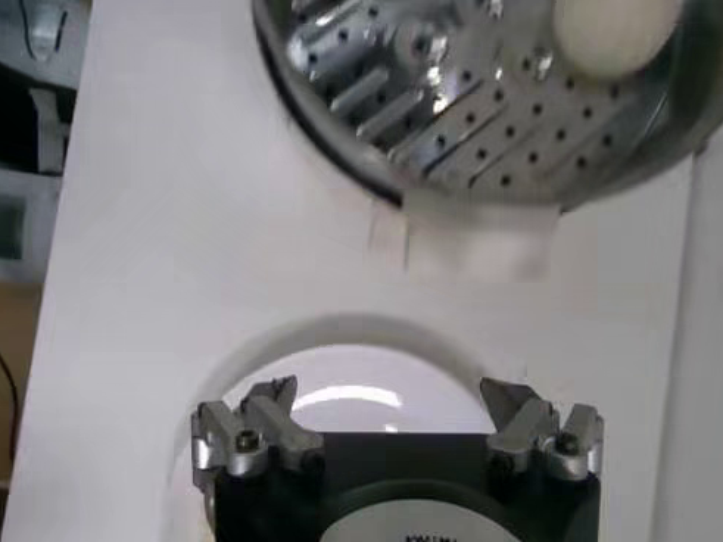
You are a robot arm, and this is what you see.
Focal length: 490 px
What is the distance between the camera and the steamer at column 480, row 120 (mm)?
~317 mm

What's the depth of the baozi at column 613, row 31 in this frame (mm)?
~293 mm

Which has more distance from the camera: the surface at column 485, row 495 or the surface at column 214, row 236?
the surface at column 214, row 236

